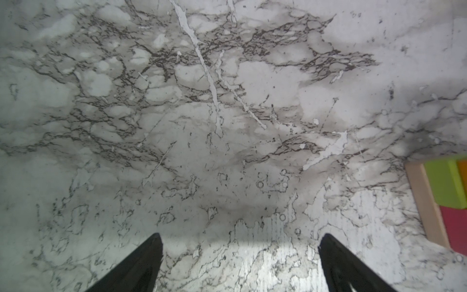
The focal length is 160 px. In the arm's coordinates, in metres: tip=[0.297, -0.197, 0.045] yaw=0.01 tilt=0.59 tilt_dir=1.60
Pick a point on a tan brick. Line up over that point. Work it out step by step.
Tan brick: at (424, 202)
Spot straight below the gripper: (239, 221)
Offset right in the image ~ 0.143 m
Offset up in the image ~ 0.017 m
Image right, in the arm's axes = (cos(yaw), sin(yaw)) = (cos(0.01), sin(0.01)) = (1.000, 0.010)
Image up, in the arm's axes = (-sin(yaw), cos(yaw)) = (-0.010, 1.000)
Move = offset right * image right + offset up * image up = 0.143 * (1.000, 0.010) + 0.017 * (-0.010, 1.000) = (0.143, 0.018) m
Goal = tip + move = (0.297, -0.197) + (0.143, 0.018) = (0.440, -0.179) m
Distance to move = sqrt(0.143**2 + 0.018**2) = 0.144 m
Lined up already (within 0.02 m)? 0.144 >= 0.02, so no
